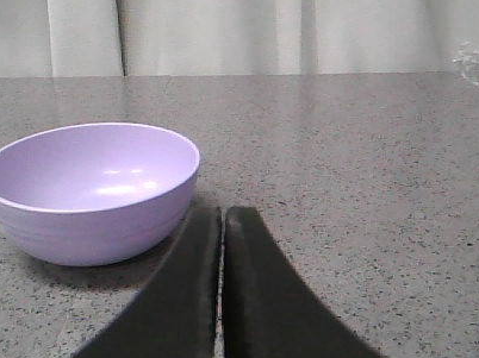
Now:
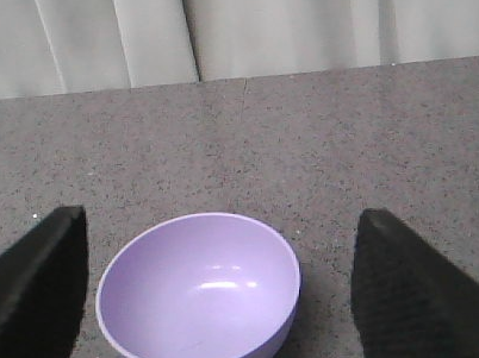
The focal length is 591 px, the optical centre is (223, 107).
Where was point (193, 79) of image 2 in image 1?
[118, 73]
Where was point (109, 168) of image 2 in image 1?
[17, 128]
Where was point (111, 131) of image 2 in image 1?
[25, 105]
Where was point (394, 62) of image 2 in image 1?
[313, 73]
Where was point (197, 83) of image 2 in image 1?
[121, 77]
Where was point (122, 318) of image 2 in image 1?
[8, 195]
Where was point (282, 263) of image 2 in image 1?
[185, 158]
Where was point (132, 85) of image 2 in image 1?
[54, 75]
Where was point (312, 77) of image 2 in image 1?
[235, 80]
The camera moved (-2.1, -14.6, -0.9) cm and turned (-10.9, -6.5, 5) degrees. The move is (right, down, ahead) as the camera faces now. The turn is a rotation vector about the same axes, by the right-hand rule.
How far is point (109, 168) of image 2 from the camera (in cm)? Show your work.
Same point in image 1: (17, 128)
Lens distortion: small
Corrected for the turn = (17, 128) rotated by (10.9, 6.5, -5) degrees = (86, 31)
Disparity in y = 31 - 168 = -137 px
Pixels from centre = 31 - 107 = -76 px
Depth = (focal length × move down - pixels from centre × move ahead) / disparity = (591 × (-14.6) - (-76) × (-0.9)) / (-137) = (-8628.6 - 68.4) / (-137) = -8697 / (-137) = 63.5 cm
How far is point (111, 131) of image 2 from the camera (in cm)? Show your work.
Same point in image 1: (25, 105)
Lens distortion: small
Corrected for the turn = (25, 105) rotated by (10.9, 6.5, -5) degrees = (90, 7)
Disparity in y = 7 - 131 = -124 px
Pixels from centre = 7 - 107 = -100 px
Depth = (focal length × move down - pixels from centre × move ahead) / disparity = (591 × (-14.6) - (-100) × (-0.9)) / (-124) = (-8628.6 - 90) / (-124) = -8718.6 / (-124) = 70.3 cm
